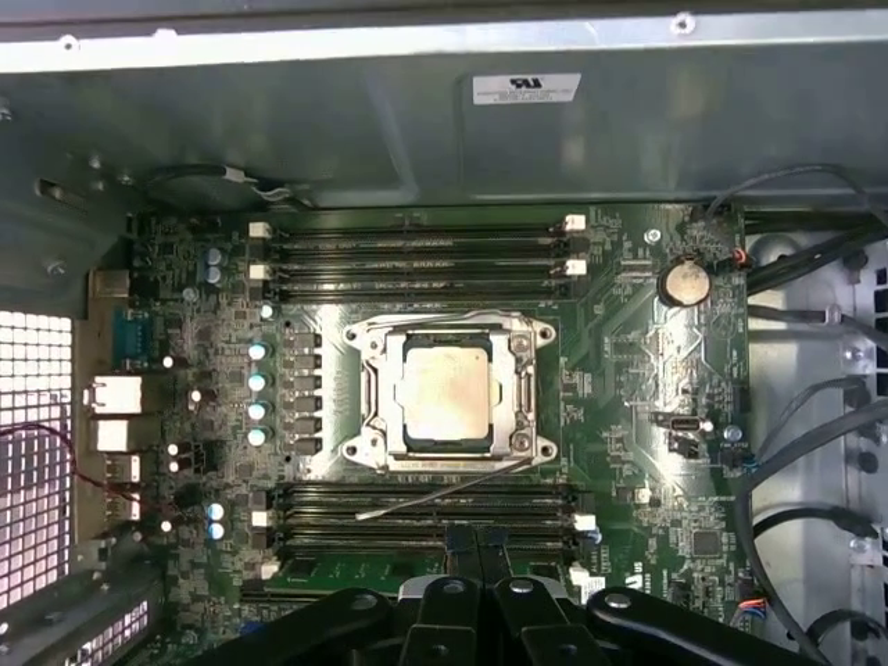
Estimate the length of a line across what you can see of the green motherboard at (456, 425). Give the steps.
Actual size ≈ 28.0 cm
Endpoints: (165, 439), (746, 413)
Size in pixels = √((746 - 165)² + (439 - 413)²) = 582 px
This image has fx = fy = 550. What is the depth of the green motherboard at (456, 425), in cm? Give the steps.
Depth = focal length × actual size / size in pixels = 550 × 28.0 / 582 = 26.5 cm
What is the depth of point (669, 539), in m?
0.258
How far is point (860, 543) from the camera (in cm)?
26.2
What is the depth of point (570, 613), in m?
0.107
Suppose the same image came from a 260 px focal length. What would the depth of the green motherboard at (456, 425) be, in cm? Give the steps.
Depth = focal length × actual size / size in pixels = 260 × 28.0 / 582 = 12.5 cm
